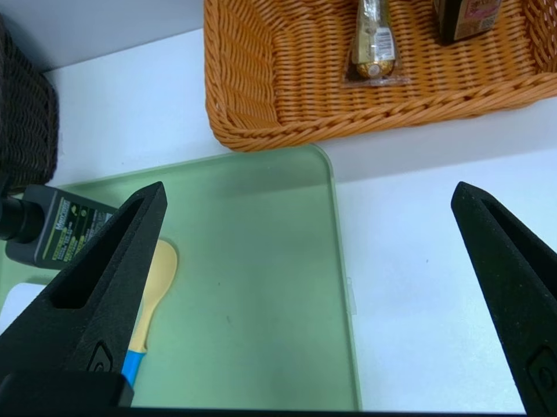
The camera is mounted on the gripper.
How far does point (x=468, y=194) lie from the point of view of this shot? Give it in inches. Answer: roughly 4.2 inches
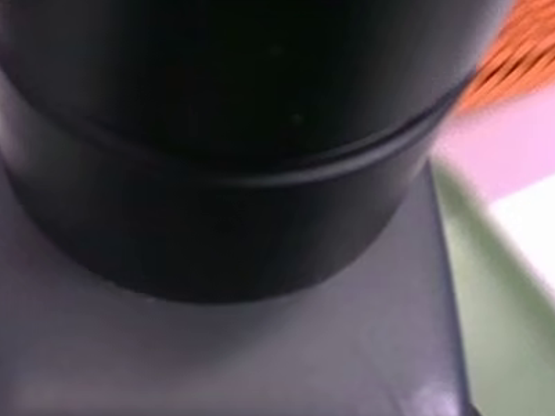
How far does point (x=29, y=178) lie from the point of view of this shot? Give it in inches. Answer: roughly 3.5 inches
